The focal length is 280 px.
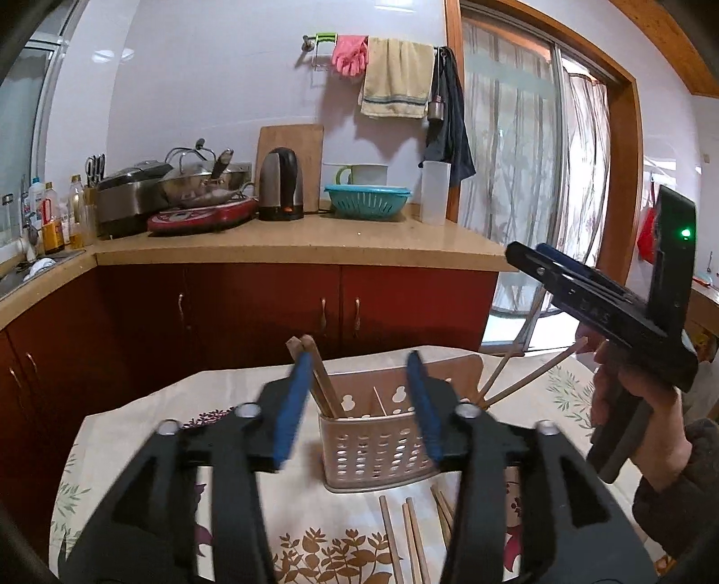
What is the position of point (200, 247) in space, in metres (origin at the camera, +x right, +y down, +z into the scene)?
(-0.345, -0.094, 0.530)

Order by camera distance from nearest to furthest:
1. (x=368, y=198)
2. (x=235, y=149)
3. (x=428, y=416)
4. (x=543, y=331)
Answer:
1. (x=428, y=416)
2. (x=368, y=198)
3. (x=235, y=149)
4. (x=543, y=331)

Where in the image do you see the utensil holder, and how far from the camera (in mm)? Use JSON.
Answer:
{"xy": [380, 443], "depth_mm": 228}

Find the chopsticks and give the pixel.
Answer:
[411,534]

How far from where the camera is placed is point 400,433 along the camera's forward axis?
22.6 cm

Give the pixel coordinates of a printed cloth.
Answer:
[135, 431]

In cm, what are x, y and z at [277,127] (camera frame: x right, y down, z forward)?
(-31.5, -63.4, 91.5)

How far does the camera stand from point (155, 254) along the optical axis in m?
0.53

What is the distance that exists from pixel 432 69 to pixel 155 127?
1.23 metres

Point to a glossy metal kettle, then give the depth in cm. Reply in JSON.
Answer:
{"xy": [281, 184], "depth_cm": 76.1}

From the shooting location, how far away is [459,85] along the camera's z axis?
802 mm

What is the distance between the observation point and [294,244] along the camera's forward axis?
0.54 m

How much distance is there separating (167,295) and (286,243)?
0.35m

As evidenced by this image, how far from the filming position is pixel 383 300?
0.61 meters

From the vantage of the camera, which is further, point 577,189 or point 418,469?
point 577,189

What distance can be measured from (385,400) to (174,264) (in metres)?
0.57

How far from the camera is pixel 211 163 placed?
61.3 cm

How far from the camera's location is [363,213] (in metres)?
0.85

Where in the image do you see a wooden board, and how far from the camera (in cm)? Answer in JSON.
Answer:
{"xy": [290, 139], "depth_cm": 92.7}

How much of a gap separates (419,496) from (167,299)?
0.68 m

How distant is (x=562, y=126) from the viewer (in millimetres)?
1026

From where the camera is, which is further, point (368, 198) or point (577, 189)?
point (577, 189)
